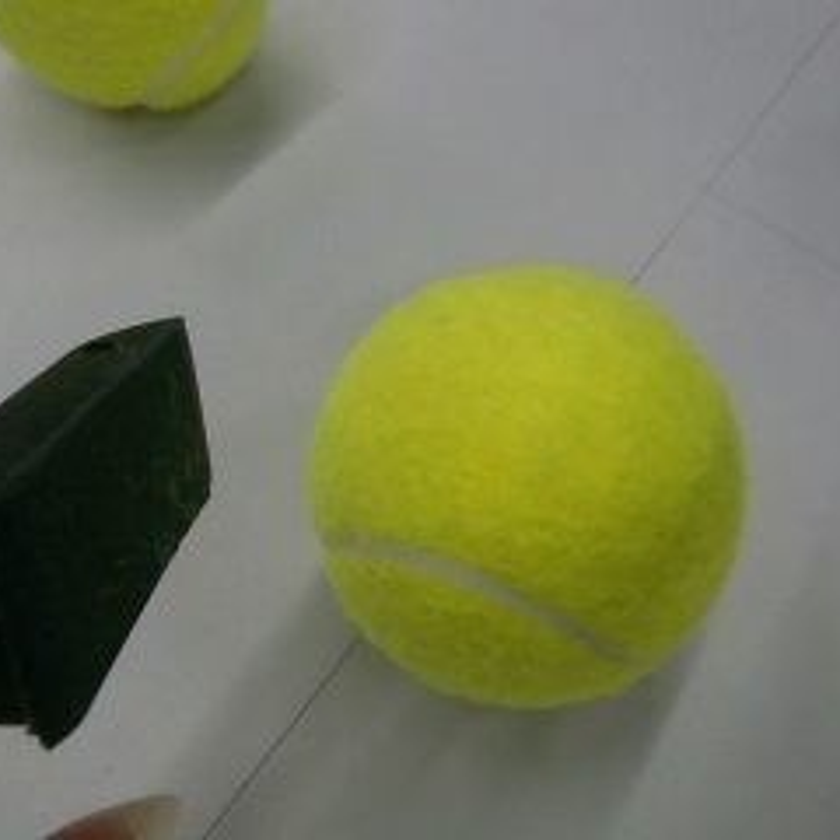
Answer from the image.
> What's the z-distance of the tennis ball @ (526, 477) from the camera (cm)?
Maybe 8.8 centimeters.
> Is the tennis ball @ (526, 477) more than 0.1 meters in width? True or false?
false
